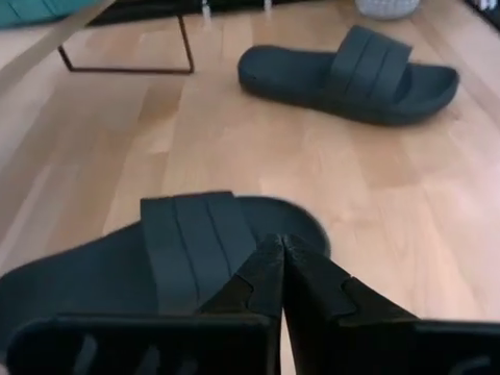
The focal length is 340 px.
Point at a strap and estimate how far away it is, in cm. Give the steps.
Location: (199, 239)
Edges: (151, 258), (252, 238)
Apparent size = √((252 - 151)² + (258 - 238)²) = 103 px
True size ≈ 6.2 cm
Depth = focal length · true size / apparent size = 340 · 6.2 / 103 = 20.5 cm
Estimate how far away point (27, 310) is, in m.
0.22
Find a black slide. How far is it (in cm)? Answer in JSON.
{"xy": [360, 83], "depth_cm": 32.8}
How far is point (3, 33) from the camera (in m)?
0.23
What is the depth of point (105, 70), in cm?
49.2
